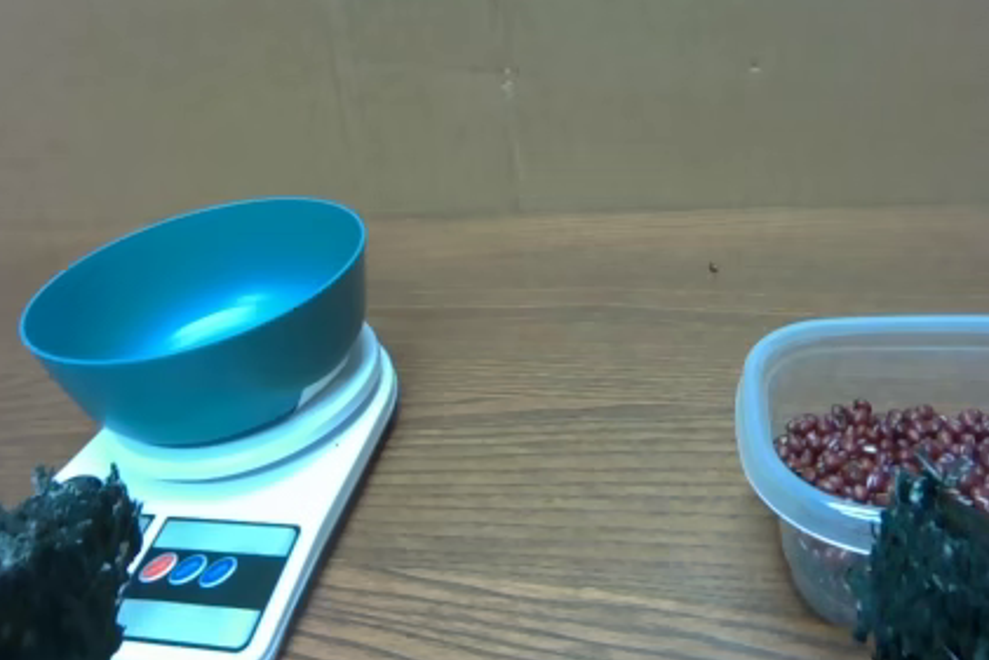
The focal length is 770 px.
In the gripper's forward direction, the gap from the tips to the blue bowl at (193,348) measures 7.5 inches.
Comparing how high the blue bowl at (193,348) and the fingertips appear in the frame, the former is higher.
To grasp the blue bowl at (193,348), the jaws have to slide left.
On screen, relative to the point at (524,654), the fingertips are higher.
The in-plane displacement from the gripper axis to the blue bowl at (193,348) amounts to 5.2 inches to the left and 3.9 inches down.
